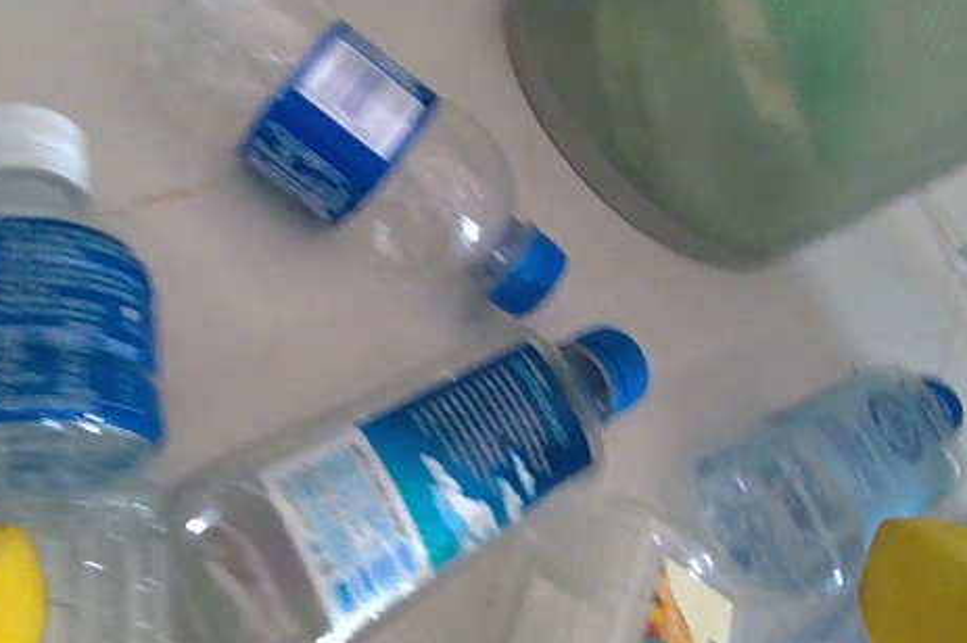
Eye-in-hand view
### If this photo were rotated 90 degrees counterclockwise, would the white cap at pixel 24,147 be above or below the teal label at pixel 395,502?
below

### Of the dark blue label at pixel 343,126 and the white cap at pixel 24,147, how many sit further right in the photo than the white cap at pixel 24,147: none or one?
one

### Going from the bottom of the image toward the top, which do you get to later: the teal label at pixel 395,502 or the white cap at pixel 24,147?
the white cap

